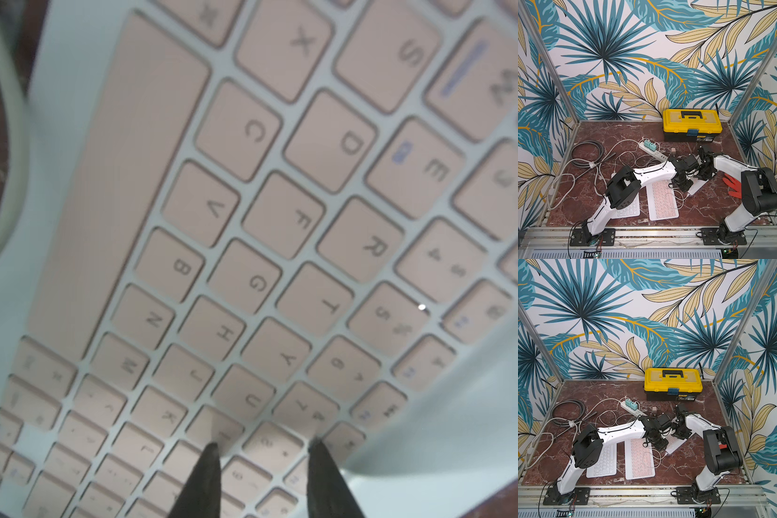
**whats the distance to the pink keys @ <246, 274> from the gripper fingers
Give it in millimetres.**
about 54 mm

